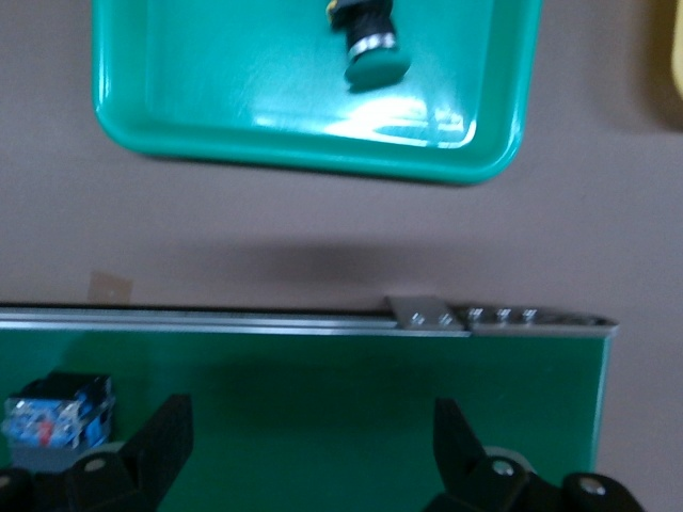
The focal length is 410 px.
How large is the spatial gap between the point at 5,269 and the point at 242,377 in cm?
19.9

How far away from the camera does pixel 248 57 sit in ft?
0.84

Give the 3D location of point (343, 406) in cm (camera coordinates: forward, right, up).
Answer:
(21.8, -0.1, -7.9)

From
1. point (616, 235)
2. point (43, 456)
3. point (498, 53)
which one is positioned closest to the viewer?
point (43, 456)

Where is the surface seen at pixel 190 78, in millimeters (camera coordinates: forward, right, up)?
(259, -97, 113)

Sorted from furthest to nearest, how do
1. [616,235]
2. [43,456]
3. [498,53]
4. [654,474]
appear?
[654,474], [616,235], [498,53], [43,456]

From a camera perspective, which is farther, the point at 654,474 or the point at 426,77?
the point at 654,474

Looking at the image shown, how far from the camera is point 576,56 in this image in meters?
0.25

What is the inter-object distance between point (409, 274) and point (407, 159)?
0.08 m

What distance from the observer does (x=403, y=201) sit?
0.27 m

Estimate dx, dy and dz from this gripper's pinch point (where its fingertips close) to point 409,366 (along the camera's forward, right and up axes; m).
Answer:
(0.051, 0.045, 0.003)

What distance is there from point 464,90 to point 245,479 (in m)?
0.26

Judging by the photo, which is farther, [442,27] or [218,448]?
[442,27]

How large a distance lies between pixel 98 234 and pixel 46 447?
0.450 ft

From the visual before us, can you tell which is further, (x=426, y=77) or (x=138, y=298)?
(x=138, y=298)

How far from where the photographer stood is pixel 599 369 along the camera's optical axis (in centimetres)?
21.9

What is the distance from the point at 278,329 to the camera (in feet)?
0.71

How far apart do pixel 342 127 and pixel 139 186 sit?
0.14 meters

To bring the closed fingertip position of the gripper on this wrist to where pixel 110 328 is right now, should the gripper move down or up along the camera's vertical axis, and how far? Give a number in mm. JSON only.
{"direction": "up", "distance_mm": 23}

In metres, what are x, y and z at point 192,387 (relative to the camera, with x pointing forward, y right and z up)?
(0.217, -0.080, -0.069)

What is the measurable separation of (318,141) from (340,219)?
0.169ft

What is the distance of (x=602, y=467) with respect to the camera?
297mm

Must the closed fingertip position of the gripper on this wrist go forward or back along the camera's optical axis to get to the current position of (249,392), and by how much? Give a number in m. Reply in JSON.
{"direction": "forward", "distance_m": 0.054}

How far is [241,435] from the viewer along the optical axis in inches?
8.70

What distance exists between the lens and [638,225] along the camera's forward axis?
0.885 feet

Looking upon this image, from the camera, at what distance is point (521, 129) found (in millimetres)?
240

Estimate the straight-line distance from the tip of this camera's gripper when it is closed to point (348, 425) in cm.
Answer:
6.5
